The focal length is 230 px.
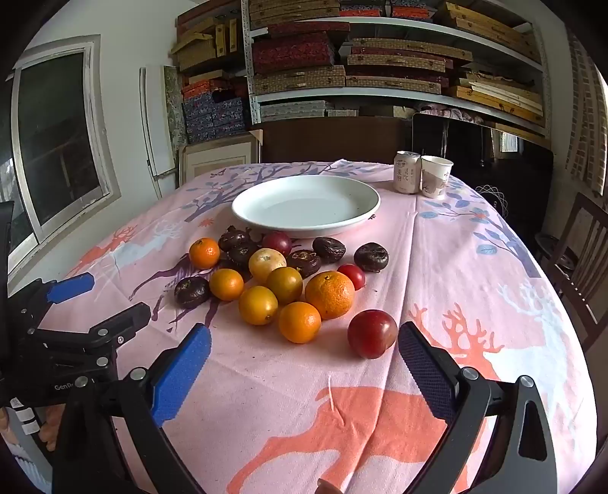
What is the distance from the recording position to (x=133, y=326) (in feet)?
0.39

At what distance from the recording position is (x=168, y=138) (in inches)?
50.35

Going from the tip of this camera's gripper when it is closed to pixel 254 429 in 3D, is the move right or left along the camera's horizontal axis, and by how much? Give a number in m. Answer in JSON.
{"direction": "left", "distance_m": 0.036}

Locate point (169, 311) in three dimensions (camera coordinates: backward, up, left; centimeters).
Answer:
(-23.5, -6.1, 15.8)

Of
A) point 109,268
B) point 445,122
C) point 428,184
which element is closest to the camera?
point 109,268

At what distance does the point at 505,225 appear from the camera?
0.31 m

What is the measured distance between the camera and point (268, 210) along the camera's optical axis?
0.42 metres

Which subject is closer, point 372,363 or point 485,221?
point 372,363

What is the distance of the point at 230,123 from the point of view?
1.31m

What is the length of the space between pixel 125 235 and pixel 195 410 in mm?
438

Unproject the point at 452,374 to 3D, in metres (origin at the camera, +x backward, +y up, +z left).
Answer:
(-0.064, -0.041, -0.052)

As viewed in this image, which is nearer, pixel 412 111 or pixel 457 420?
pixel 457 420

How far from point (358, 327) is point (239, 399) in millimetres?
107

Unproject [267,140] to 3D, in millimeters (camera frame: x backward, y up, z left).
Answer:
(-1254, 707, 227)

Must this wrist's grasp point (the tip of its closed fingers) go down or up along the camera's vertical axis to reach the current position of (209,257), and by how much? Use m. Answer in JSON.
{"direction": "up", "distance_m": 0.039}

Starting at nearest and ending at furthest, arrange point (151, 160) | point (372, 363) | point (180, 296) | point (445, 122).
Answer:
point (372, 363), point (180, 296), point (445, 122), point (151, 160)

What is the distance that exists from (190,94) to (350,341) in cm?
185.9

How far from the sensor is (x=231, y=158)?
1.30m

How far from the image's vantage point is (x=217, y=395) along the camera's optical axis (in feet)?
0.50

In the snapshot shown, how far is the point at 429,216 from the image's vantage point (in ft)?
1.21

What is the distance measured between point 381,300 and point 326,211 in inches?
8.60

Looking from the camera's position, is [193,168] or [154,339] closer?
[154,339]

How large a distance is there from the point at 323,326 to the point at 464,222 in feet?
1.04

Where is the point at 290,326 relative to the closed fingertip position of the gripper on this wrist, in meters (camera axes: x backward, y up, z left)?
(-0.056, -0.018, 0.013)

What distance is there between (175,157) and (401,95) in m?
1.52

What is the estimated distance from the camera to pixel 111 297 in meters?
0.25

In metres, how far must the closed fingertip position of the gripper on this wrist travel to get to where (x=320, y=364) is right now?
0.07
